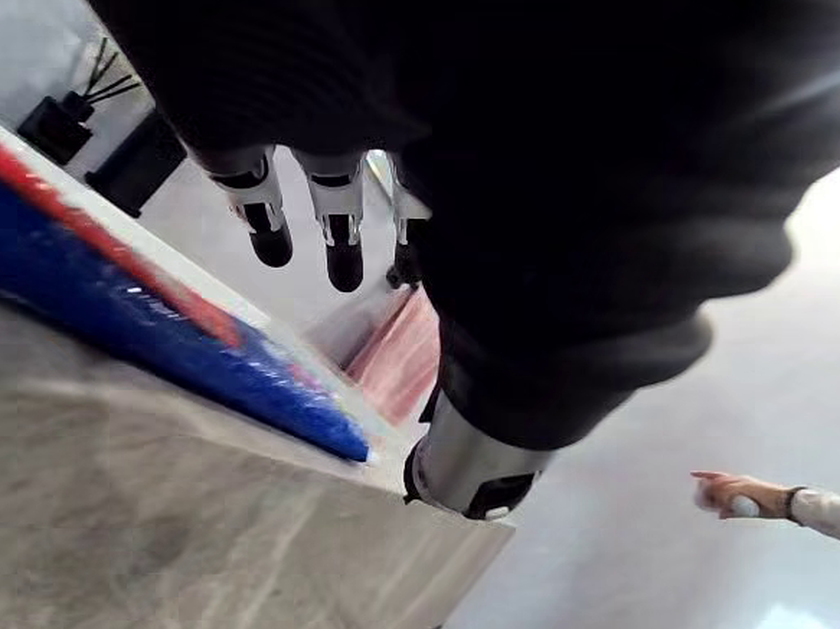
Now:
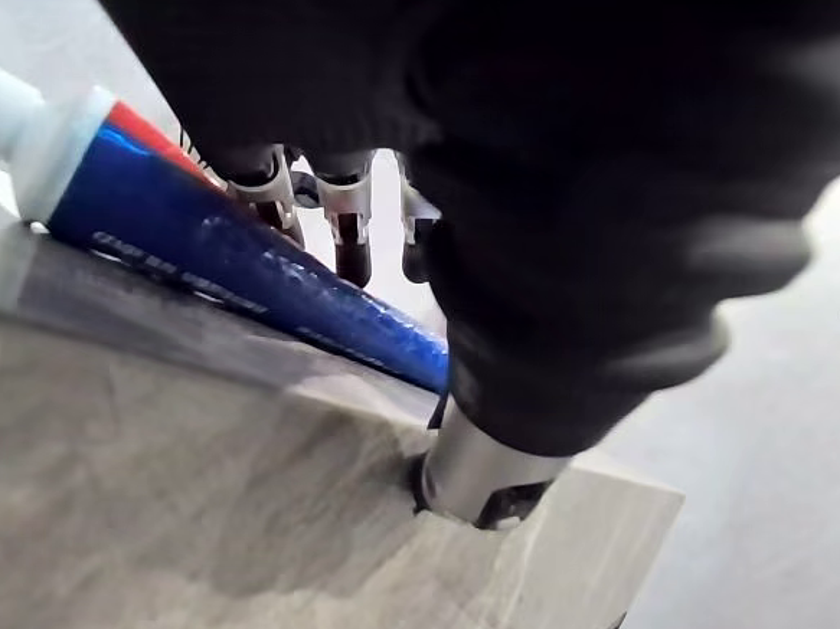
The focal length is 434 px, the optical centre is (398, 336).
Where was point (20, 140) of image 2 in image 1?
out of view
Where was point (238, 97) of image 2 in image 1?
on the gripper
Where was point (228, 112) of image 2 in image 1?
on the gripper
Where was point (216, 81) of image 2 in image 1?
on the gripper
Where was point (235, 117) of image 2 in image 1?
on the gripper
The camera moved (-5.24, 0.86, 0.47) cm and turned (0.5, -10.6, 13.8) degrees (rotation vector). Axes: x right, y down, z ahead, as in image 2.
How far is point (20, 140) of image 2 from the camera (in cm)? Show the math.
Same point in image 1: out of view, so can't triangulate
Estimated depth ≈ 8.1 cm
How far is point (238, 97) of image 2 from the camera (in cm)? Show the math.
Same point in image 1: it moves with the camera, so can't triangulate
Estimated depth ≈ 6.5 cm
